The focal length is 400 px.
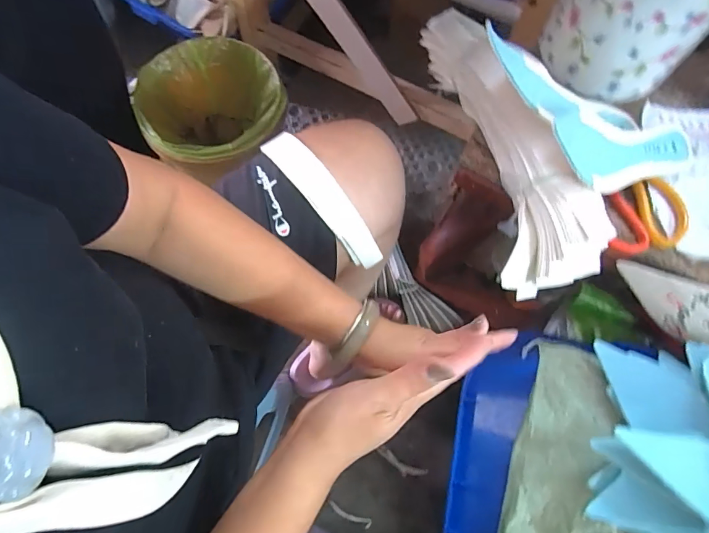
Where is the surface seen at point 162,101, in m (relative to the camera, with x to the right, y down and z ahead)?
(-0.388, -0.331, 0.814)

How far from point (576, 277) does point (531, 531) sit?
272mm

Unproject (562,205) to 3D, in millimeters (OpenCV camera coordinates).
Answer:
(204, -59, 403)

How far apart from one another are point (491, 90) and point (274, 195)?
26.2 cm

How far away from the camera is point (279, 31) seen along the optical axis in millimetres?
907

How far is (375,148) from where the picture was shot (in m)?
0.476

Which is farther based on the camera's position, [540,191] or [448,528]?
[448,528]

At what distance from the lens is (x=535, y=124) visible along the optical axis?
1.320ft

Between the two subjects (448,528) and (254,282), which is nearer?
(254,282)

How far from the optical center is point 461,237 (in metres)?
0.677

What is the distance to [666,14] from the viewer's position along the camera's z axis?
396 millimetres

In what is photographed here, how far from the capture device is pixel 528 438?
1.515ft

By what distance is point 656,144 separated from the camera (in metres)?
0.446

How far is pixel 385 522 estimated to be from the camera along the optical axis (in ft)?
2.487

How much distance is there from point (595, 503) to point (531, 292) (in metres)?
0.217

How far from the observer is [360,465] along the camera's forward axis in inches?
31.12

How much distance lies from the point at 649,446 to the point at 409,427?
52.0cm

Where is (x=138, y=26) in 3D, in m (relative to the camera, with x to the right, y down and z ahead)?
(-0.590, -0.649, 1.101)

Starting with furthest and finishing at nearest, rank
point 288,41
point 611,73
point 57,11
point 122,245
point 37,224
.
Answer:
point 288,41
point 57,11
point 611,73
point 122,245
point 37,224

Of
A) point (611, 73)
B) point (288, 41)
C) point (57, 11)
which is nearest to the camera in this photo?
point (611, 73)

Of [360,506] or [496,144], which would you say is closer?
[496,144]

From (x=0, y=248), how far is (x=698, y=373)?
22.59 inches

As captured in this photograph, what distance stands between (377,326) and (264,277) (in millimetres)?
111
